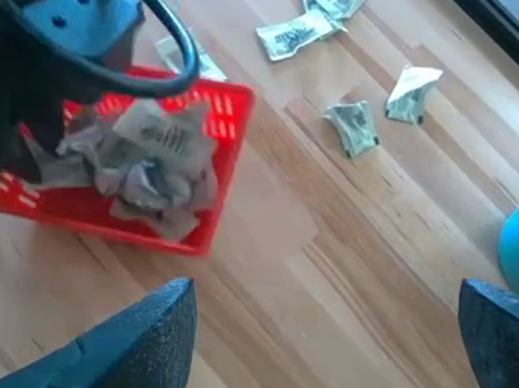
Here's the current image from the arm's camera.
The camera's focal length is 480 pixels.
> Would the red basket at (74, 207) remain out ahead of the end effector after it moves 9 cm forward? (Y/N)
Y
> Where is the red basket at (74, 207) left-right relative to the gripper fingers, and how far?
The horizontal offset in the image from the tool tip to the red basket at (74, 207) is 16 cm left.
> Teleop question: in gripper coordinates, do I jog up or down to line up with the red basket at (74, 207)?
In the gripper's frame, pointing straight at the red basket at (74, 207) requires the gripper to move down.
